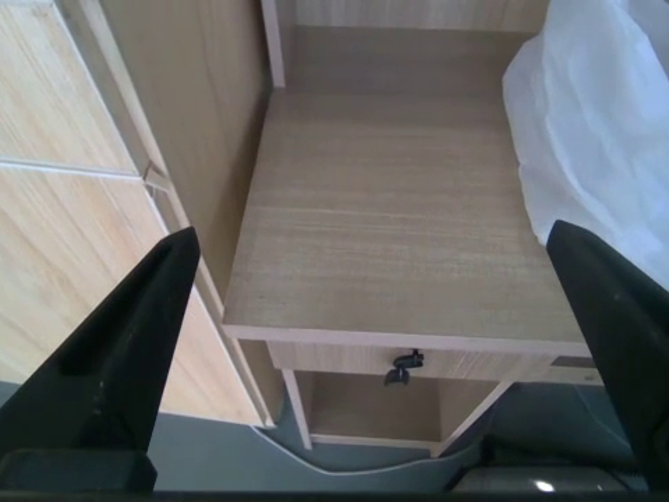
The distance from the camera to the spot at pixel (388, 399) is 94.8 centimeters.
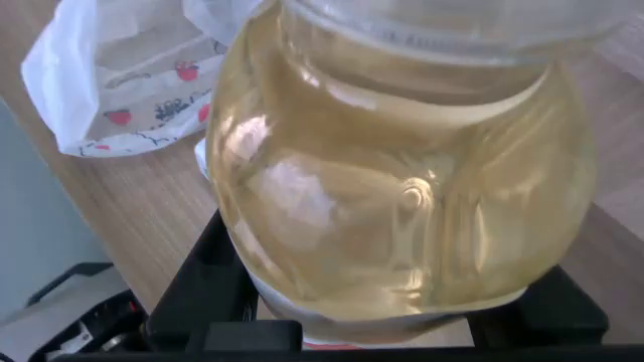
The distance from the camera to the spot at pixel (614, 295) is 37.5 centimeters.
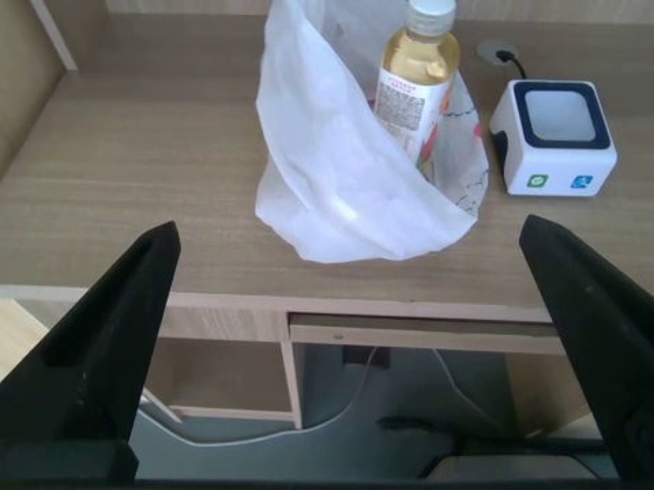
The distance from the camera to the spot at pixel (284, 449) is 99.1 centimeters.
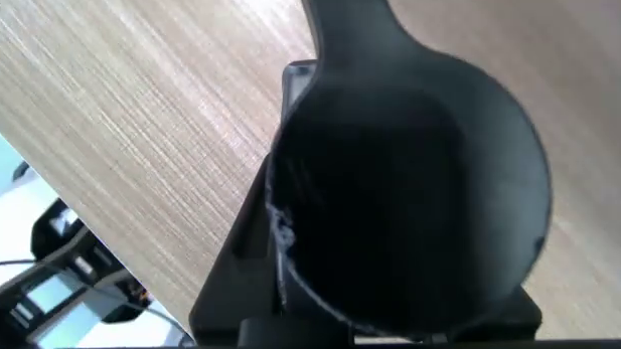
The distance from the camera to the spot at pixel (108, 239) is 24.2 centimeters.
